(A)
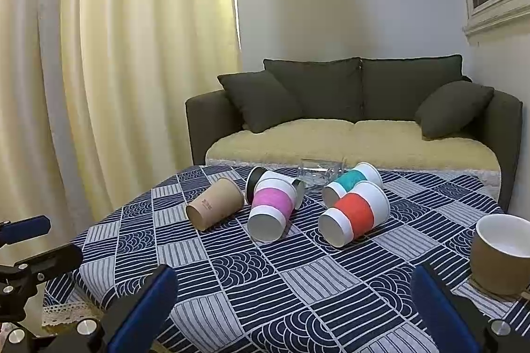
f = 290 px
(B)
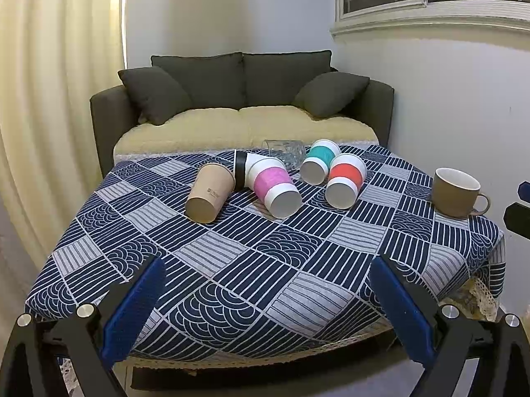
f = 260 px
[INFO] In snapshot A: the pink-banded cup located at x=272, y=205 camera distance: 0.421 meters.
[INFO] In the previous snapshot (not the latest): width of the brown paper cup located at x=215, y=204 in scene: 0.060 meters.
